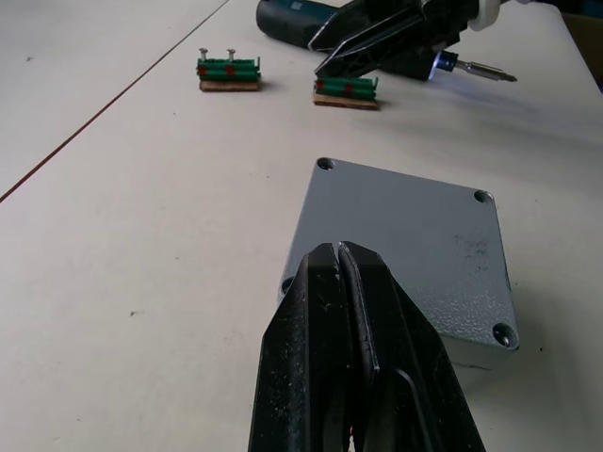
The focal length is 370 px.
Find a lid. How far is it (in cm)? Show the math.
Position in the image: (415, 246)
Edges: (297, 226), (511, 289)
Span in the image = sqrt((511 - 297)^2 + (289 - 226)^2) = 223 px
Actual span ≈ 7.8 cm
Depth = focal length * actual span / span in the image = 370 * 7.8 / 223 = 12.9 cm
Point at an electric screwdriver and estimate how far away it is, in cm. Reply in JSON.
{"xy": [300, 20], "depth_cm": 32.7}
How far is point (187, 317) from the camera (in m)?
0.168
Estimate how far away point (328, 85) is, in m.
0.281
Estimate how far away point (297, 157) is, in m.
0.245
